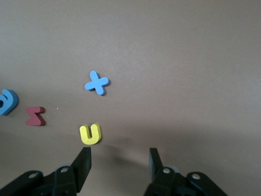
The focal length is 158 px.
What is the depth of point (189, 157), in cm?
18.7
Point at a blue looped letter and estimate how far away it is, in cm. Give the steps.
Position in the image: (7, 101)
Edge pixels: (9, 89), (9, 112)
Size in the image = 112 - 89 = 23 px
Actual size: about 3.2 cm
Distance from the camera = focal length * actual size / size in the image = 158 * 3.2 / 23 = 22.0 cm
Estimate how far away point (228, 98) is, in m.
0.182
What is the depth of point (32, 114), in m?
0.201
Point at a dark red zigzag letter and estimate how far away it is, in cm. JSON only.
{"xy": [35, 116], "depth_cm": 20.0}
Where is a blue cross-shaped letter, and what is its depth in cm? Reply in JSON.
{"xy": [97, 83], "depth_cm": 19.0}
